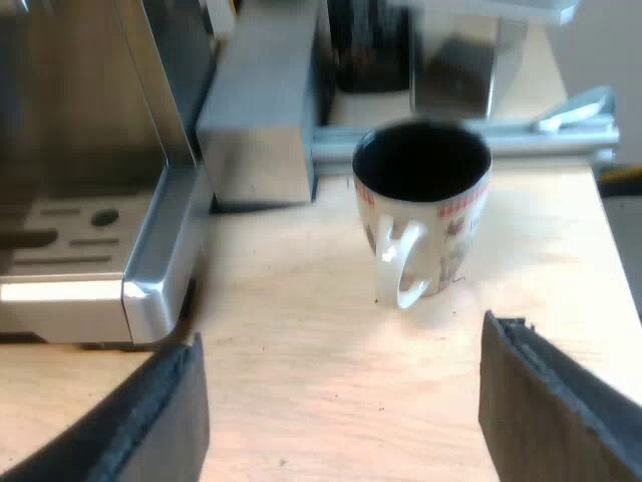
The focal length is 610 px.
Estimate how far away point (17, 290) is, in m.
0.386
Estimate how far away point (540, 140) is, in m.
0.473
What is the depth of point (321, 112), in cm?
54.1
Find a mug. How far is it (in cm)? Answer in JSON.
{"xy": [421, 211], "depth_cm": 33.8}
